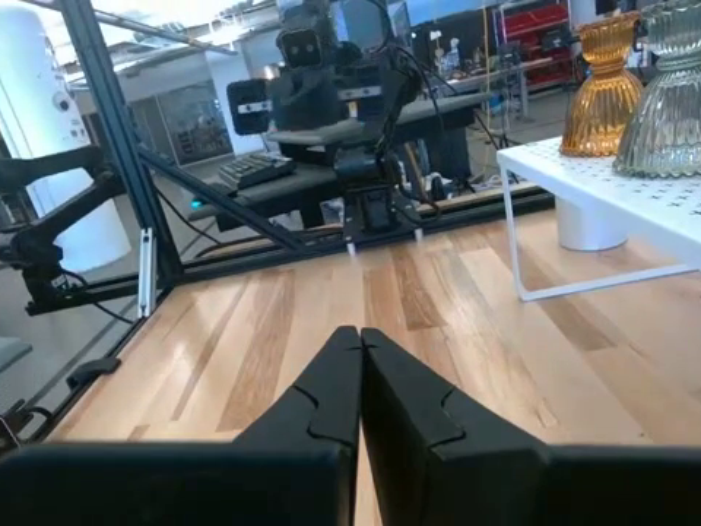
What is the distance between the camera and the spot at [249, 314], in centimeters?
I'd say 60.7 cm.
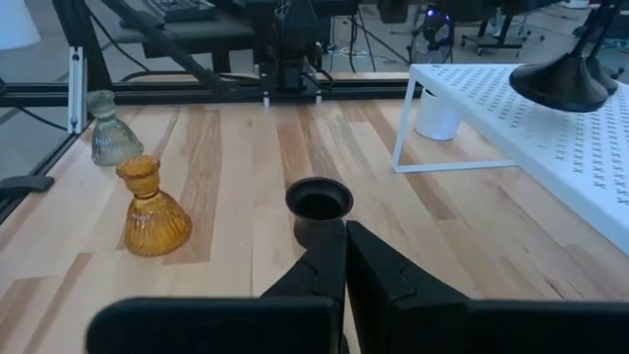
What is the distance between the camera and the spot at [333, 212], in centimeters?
I'd say 15.7 cm.
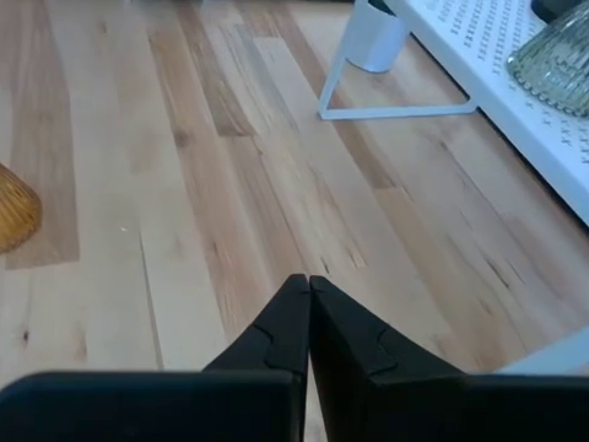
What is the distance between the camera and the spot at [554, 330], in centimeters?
I'd say 34.3 cm.
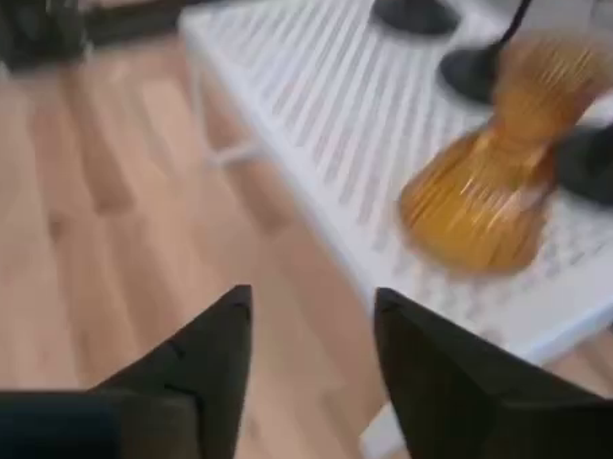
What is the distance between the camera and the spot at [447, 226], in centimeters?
I'd say 20.5 cm.
